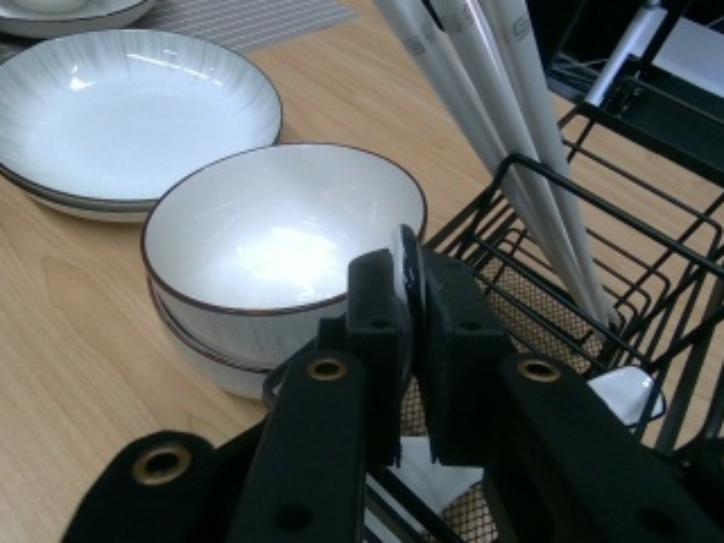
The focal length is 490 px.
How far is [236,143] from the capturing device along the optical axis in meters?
0.339

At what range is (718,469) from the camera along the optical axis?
54 millimetres

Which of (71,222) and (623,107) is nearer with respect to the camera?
(71,222)

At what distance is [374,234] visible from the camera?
0.227 metres

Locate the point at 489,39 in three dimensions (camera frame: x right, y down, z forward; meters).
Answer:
(0.032, -0.059, 0.124)

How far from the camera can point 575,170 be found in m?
0.428

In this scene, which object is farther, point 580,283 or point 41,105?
point 41,105

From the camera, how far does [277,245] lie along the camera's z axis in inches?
9.55

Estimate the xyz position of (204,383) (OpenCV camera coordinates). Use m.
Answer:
(-0.078, 0.055, 0.242)

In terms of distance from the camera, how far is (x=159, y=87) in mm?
361

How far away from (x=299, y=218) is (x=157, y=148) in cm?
14.8

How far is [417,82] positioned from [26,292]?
1.216 feet

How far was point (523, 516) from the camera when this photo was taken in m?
0.066

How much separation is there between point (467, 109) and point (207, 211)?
135 mm

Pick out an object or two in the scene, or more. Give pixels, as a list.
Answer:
- white spoon [406,263]

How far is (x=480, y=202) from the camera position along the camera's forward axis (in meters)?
0.167

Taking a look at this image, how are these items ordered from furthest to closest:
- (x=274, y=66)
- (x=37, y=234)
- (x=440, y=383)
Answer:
1. (x=274, y=66)
2. (x=37, y=234)
3. (x=440, y=383)

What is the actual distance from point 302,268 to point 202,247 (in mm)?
47
